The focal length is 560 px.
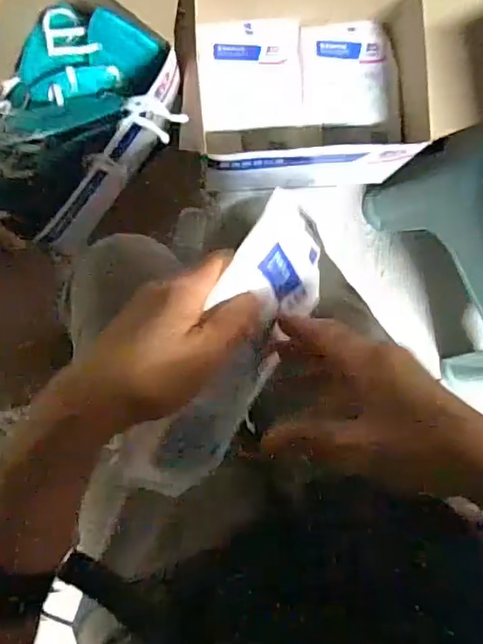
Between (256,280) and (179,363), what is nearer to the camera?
(179,363)

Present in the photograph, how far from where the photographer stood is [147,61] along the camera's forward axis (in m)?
0.63

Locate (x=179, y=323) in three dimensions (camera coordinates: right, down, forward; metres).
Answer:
(-0.033, 0.001, 0.295)

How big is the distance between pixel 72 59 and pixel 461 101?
46.2cm

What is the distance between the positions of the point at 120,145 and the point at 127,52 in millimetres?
110

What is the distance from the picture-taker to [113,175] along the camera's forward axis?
62.2 centimetres

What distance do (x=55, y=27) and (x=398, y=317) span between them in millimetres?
686

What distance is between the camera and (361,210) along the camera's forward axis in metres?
0.95

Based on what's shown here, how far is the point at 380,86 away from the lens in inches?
27.76

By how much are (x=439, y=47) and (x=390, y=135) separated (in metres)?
0.11

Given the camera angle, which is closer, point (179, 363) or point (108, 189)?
point (179, 363)

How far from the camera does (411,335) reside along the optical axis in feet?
3.21

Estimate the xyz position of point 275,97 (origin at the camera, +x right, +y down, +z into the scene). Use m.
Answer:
(0.044, -0.286, 0.701)

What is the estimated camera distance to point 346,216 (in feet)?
3.03

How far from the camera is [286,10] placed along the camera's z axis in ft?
2.44

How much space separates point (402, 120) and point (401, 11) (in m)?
0.13

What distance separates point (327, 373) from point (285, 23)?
520mm

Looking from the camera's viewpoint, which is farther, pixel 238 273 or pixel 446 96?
pixel 446 96

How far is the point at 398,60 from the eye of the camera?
2.274ft

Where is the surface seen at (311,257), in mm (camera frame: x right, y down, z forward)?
(48, -45, 381)

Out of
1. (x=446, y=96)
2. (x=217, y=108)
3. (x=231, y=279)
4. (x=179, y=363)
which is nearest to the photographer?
(x=179, y=363)

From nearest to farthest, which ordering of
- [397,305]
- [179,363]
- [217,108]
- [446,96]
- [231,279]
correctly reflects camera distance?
[179,363] < [231,279] < [446,96] < [217,108] < [397,305]

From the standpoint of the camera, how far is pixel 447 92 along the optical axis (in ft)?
2.05
